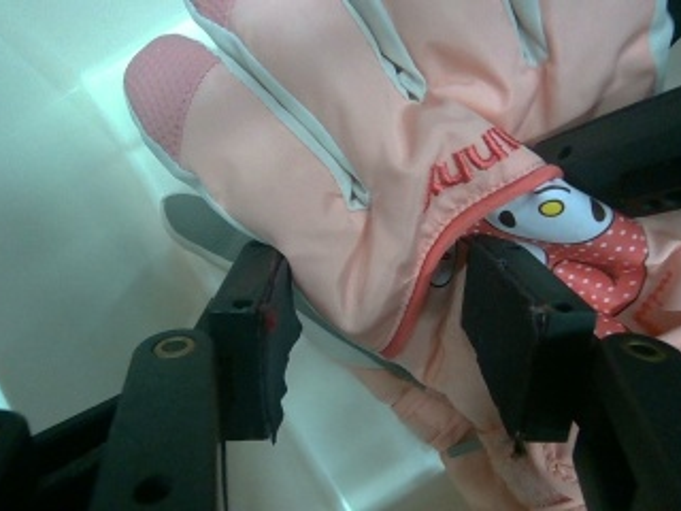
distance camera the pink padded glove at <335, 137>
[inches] 3.7 inches
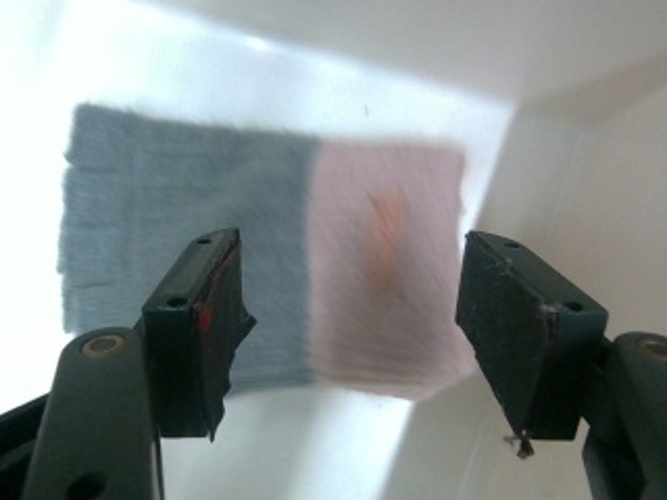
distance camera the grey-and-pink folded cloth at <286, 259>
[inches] 7.5 inches
